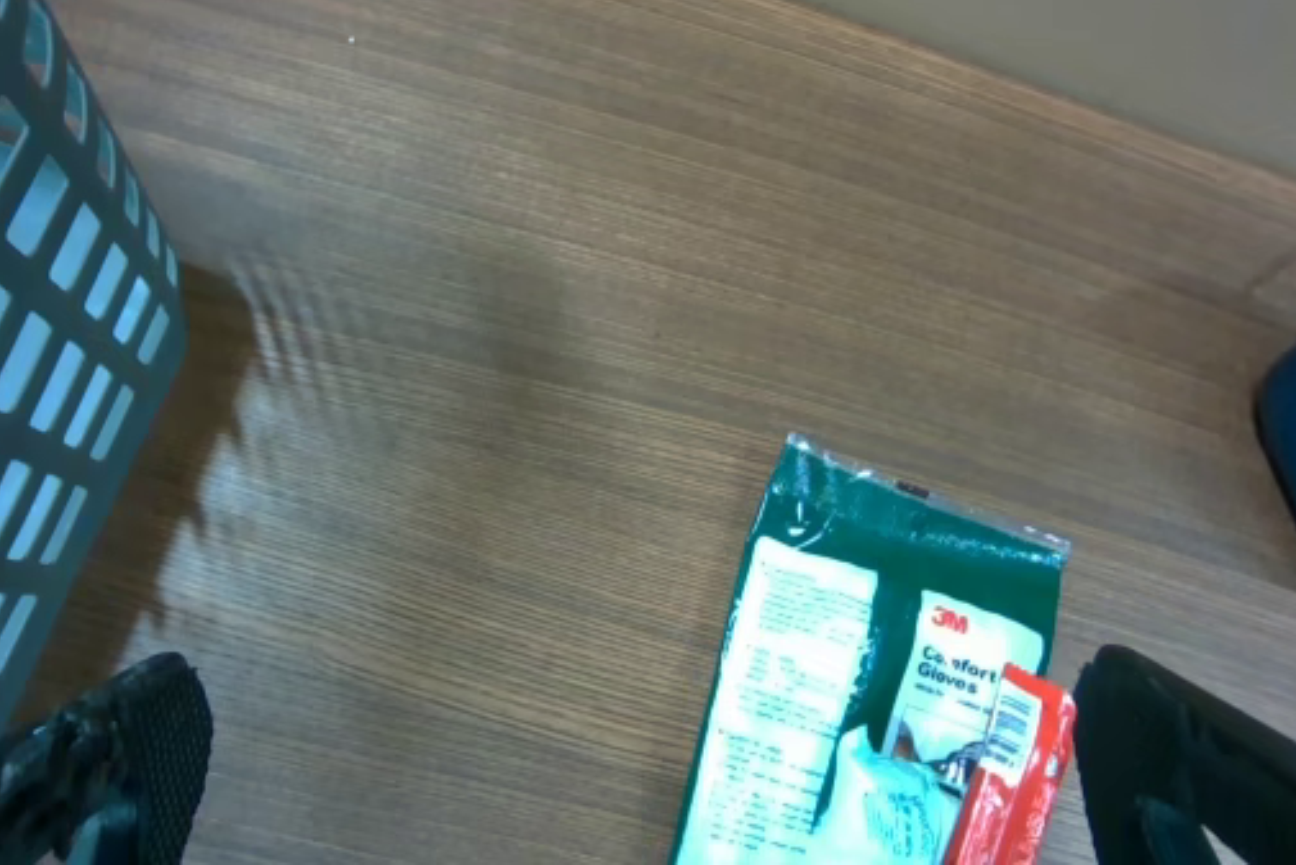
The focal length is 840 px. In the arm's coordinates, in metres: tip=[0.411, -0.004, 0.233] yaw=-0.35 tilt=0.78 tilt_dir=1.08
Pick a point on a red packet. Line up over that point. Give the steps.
Red packet: at (1014, 779)
Spot straight below the gripper: (551, 683)
Error right in the picture ~ 0.182 m
Error up in the picture ~ -0.035 m
Picture right, in the arm's axes = (cos(yaw), sin(yaw)) = (cos(-0.35), sin(-0.35)) = (0.939, -0.343)
Picture up, in the arm's axes = (-sin(yaw), cos(yaw)) = (0.343, 0.939)
Move = error right * picture right + error up * picture up = 0.182 * (0.939, -0.343) + (-0.035) * (0.343, 0.939) = (0.159, -0.095) m
Target = tip + move = (0.411, -0.004) + (0.159, -0.095) = (0.570, -0.099) m
Distance to move = sqrt(0.159**2 + (-0.095)**2) = 0.185 m
Lined up to begin with (within 0.02 m)? 0.185 >= 0.02, so no
